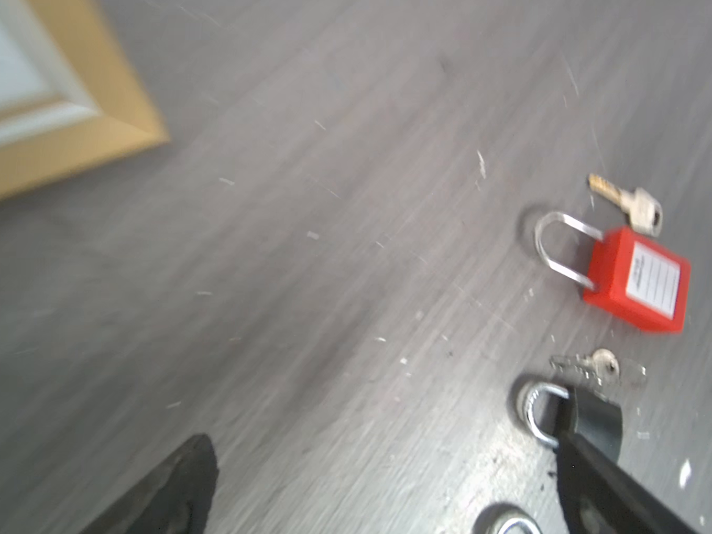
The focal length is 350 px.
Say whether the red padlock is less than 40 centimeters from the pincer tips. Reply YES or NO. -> YES
